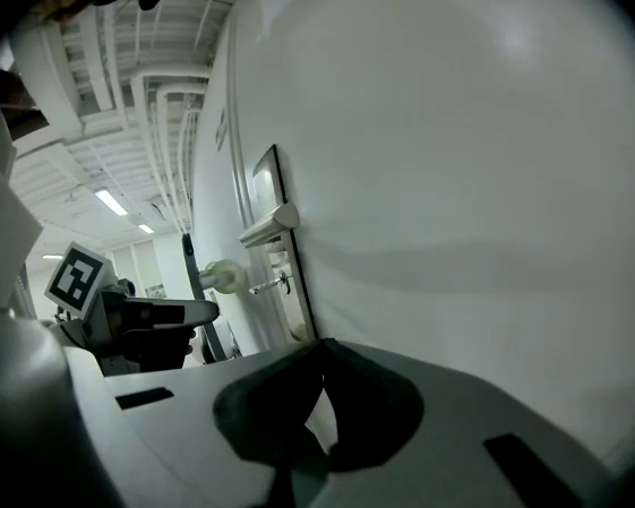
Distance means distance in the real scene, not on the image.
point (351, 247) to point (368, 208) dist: 4.3 cm.
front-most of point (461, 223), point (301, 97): Point (461, 223).
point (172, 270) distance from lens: 394.0 cm.
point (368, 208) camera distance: 14.2 cm.
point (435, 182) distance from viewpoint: 9.6 cm.
